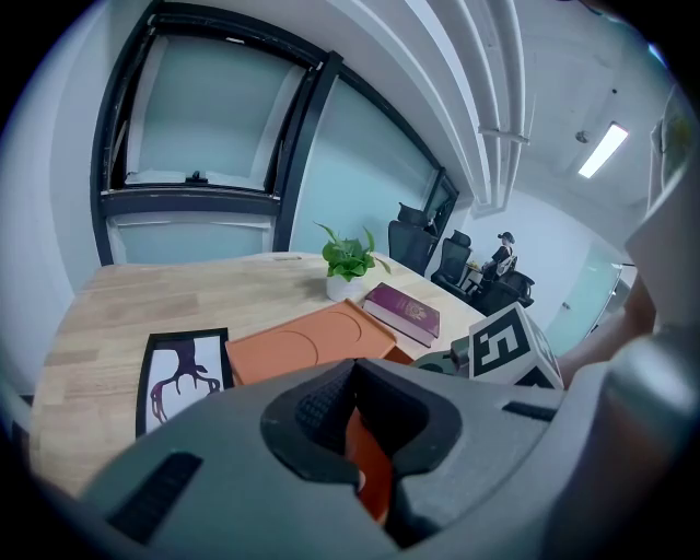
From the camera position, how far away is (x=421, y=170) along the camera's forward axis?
1532 mm

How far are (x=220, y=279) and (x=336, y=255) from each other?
32.8 cm

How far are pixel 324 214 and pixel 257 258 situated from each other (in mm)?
678

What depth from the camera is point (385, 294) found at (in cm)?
50.0

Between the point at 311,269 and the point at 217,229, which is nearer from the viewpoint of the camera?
the point at 311,269

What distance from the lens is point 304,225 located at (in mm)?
1032

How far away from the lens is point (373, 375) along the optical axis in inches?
3.47

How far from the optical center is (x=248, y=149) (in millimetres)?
668

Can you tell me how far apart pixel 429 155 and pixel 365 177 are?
917mm

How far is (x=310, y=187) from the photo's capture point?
3.024 ft

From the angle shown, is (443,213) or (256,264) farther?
(443,213)

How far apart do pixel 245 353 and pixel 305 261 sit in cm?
48.7

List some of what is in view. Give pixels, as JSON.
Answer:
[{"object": "box", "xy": [370, 469]}]

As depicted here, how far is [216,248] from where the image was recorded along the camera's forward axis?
2.347ft

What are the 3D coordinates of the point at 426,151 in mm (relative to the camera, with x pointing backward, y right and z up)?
(-1337, 746, 1287)

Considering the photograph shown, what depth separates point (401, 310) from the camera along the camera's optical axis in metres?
0.451

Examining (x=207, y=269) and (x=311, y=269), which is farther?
(x=311, y=269)

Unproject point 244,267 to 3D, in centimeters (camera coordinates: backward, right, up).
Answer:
(-47.1, -34.1, 3.7)
